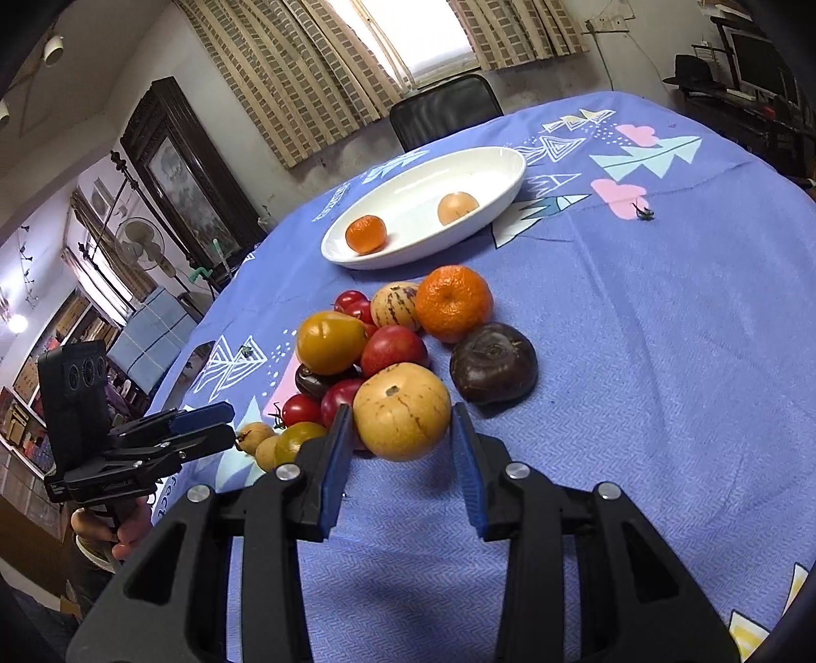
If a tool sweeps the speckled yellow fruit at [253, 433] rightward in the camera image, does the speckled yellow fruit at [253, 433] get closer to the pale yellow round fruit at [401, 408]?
Yes
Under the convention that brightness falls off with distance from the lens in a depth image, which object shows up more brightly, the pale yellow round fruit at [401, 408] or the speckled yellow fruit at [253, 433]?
The pale yellow round fruit
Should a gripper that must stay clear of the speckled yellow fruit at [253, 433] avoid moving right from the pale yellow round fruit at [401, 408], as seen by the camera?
No
